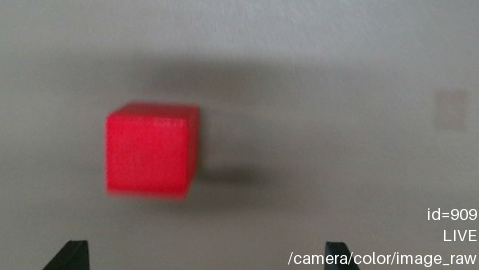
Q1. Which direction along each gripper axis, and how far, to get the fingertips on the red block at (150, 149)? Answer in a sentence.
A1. The arm brings its fingertips to the red block at (150, 149) by translating the gripper 37 millimetres left, 29 millimetres up and 64 millimetres forward.

